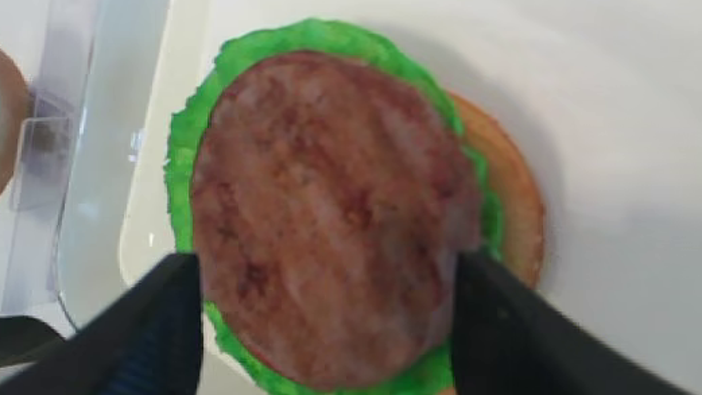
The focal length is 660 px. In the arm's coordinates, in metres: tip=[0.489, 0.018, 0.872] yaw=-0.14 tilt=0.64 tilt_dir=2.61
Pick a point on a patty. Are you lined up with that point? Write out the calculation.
Patty: pixel (334, 192)
Spot straight below the gripper: (415, 251)
Gap right in the image ≈ -0.020 m
Gap up in the image ≈ 0.012 m
Image right, in the arm's axes = (cos(yaw), sin(yaw)) = (cos(-0.14), sin(-0.14)) = (0.990, -0.140)
Image up, in the arm's axes = (-sin(yaw), cos(yaw)) = (0.140, 0.990)
Move = gap right · image right + gap up · image up = -0.020 · (0.990, -0.140) + 0.012 · (0.140, 0.990) = (-0.018, 0.015) m
New position = tip + move = (0.489, 0.018) + (-0.018, 0.015) = (0.471, 0.033) m
Distance to move = √((-0.018)² + 0.015²) = 0.023 m
Lined up (within 0.02 m)? 0.023 ≥ 0.02, so no
